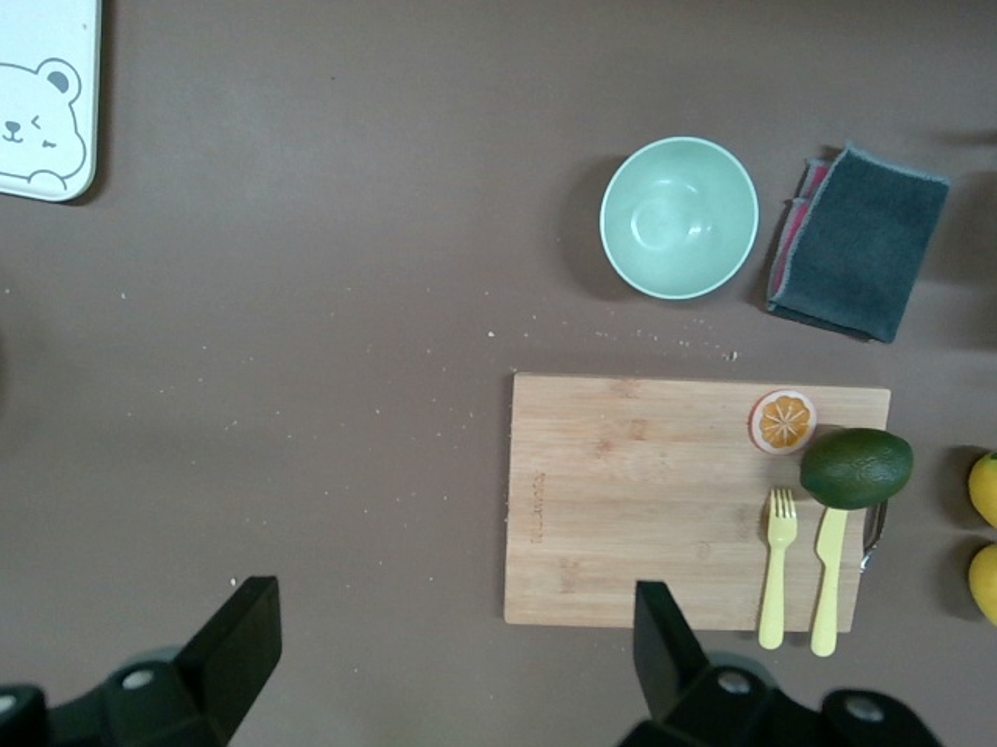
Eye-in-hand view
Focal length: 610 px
How far does the hand have to reach forward to get level with the wooden cutting board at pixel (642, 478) in centimeters?
36.3

Is the slice at pixel (784, 416) to the gripper's left or to its right?
right

What lateral correction lines the TCP up with the wooden cutting board in centimeters? Count right as positive.
+13.8

How much further along its pointing direction must the tool tip go to reach the level of the slice at pixel (784, 416) in centimeters?
35.5

